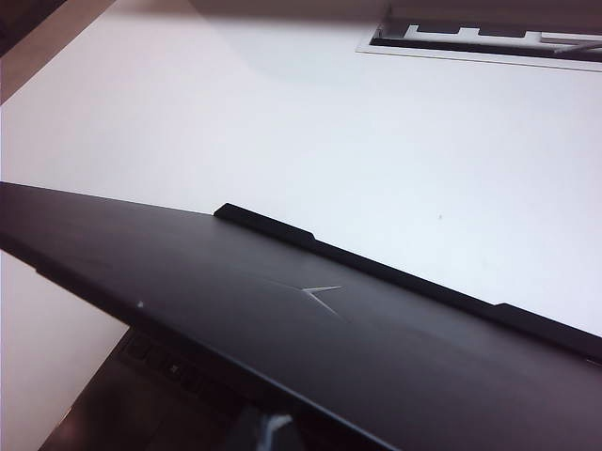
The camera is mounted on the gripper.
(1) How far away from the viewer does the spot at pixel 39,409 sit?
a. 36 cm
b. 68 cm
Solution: a
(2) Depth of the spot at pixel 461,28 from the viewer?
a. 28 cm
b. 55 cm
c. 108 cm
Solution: b
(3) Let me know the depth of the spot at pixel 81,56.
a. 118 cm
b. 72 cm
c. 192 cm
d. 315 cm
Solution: b
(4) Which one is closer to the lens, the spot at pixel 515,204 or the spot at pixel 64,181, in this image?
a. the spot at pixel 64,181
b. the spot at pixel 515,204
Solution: b
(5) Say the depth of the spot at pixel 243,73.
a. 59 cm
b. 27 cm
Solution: a
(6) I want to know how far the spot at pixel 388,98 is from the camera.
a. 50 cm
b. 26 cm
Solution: a
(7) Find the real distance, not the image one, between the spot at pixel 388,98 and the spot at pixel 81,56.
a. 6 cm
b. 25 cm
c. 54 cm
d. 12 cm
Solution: c
